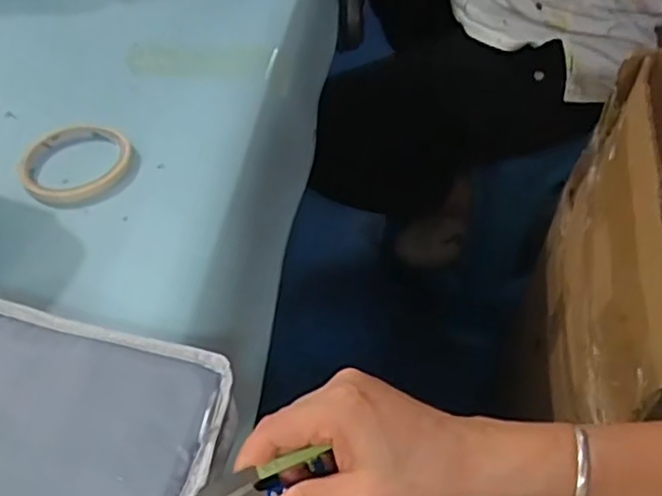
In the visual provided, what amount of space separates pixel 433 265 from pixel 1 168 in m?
0.793

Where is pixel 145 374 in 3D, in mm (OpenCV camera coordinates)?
(-110, 76, 391)

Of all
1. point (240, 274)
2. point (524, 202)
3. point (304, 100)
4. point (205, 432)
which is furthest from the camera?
point (524, 202)

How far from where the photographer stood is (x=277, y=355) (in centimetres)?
132.1

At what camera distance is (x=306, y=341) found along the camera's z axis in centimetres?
130.6

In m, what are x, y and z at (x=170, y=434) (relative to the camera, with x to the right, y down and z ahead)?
(-0.091, 0.106, 0.371)

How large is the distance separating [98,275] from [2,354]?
0.097 metres

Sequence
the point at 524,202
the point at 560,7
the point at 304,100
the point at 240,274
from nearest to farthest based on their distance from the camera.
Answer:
the point at 240,274 < the point at 304,100 < the point at 560,7 < the point at 524,202

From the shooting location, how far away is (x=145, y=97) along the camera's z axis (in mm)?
593

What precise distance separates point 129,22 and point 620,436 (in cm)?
56.6

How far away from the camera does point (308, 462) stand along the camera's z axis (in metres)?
0.376

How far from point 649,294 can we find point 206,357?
370 mm

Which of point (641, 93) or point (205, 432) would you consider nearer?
point (205, 432)

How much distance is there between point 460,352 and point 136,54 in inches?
33.41

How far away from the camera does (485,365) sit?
1257 millimetres

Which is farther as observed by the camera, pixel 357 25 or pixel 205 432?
pixel 357 25

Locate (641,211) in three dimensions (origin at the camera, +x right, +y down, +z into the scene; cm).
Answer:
(27.6, -3.3, 59.6)

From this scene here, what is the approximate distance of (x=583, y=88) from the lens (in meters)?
0.865

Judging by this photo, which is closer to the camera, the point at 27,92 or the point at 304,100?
the point at 27,92

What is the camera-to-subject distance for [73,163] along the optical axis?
1.788ft

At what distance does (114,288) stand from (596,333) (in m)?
0.438

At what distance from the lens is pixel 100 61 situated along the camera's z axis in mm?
626

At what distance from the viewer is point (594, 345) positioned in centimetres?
63.1
